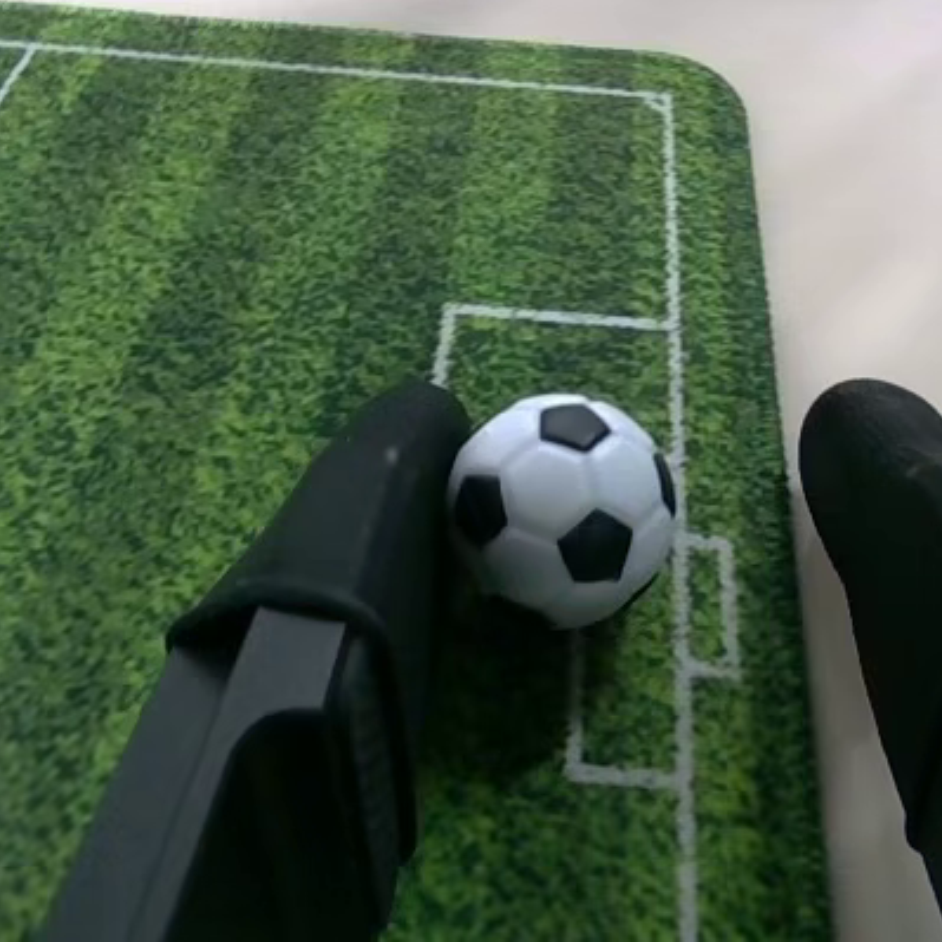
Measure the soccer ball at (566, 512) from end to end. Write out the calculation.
Real size ≈ 2.2 cm
Endpoints: (501, 414), (626, 603)
Size in the image = √((626 − 501)² + (603 − 414)²) = 227 px
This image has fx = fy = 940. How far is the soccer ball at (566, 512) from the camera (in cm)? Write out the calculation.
Depth = focal length × real size / size in the image = 940 × 2.2 / 227 = 9.1 cm
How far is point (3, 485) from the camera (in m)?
0.11
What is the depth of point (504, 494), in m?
0.09
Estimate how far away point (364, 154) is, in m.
0.15
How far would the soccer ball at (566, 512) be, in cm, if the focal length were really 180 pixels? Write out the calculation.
Depth = focal length × real size / size in the image = 180 × 2.2 / 227 = 1.7 cm
